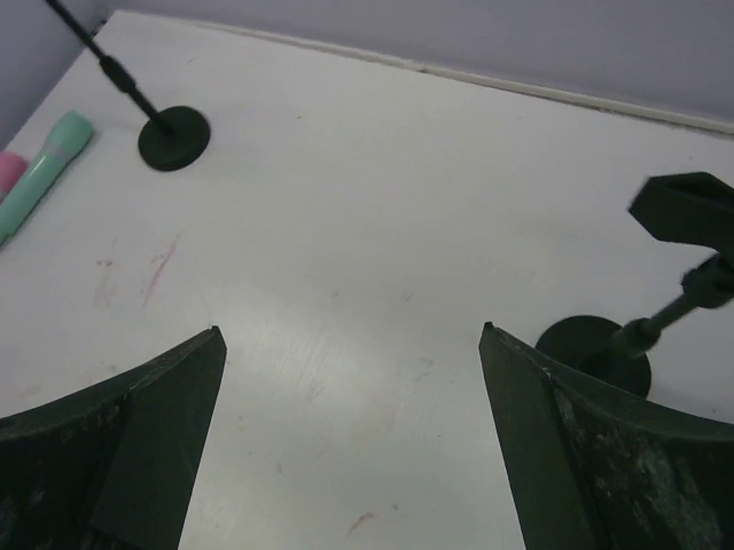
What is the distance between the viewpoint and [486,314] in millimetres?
491

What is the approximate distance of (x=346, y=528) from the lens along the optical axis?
437 millimetres

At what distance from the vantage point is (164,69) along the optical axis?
726mm

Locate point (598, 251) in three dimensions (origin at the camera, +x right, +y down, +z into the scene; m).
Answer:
(0.252, -0.029, 0.496)

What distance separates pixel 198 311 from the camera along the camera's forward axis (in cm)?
55.2

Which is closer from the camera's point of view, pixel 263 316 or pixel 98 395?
pixel 98 395

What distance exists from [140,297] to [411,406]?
369 millimetres

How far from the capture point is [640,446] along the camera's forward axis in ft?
0.202

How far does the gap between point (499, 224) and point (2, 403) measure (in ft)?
2.116

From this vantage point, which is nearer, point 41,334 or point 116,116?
point 41,334

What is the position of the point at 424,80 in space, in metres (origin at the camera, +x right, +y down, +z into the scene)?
(0.076, -0.275, 0.625)

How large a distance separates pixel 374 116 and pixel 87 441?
0.598m

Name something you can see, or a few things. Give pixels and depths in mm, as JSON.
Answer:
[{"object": "mint green microphone", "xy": [47, 172], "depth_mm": 651}, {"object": "empty clip", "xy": [682, 206], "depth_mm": 188}, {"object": "pink microphone", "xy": [8, 172], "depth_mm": 650}]

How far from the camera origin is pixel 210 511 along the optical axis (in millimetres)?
464

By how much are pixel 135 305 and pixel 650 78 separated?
68.9 centimetres

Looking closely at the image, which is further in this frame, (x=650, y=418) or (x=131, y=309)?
(x=131, y=309)

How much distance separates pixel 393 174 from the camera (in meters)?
0.577

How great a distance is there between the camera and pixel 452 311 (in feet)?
1.636
